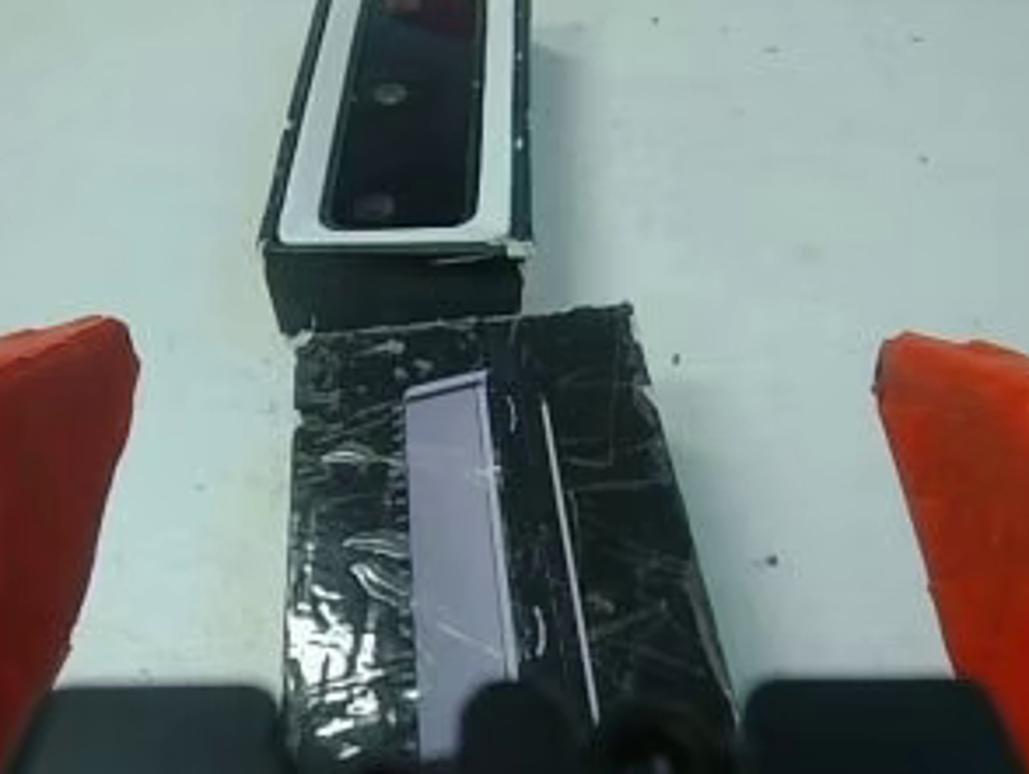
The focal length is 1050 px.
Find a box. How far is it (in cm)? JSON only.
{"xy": [407, 148], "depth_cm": 21.2}
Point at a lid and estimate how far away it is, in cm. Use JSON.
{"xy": [481, 555], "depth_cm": 14.6}
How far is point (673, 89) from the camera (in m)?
0.26
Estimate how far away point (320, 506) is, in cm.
15.6
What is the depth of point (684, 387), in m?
0.20
